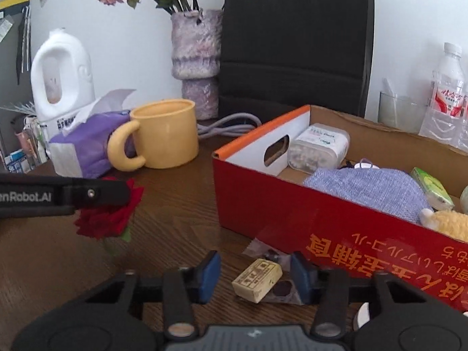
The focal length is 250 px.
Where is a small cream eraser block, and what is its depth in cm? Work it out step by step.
Pixel: (255, 281)
Endpoints: (240, 296), (275, 262)
Size in pixels = sqrt((275 - 240)**2 + (296 - 262)**2) = 49 px
True size ~ 3.5 cm
Depth = focal length * true size / size in pixels = 250 * 3.5 / 49 = 17.9 cm
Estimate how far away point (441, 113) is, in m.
0.300
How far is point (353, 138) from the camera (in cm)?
34.1
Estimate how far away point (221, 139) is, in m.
0.415
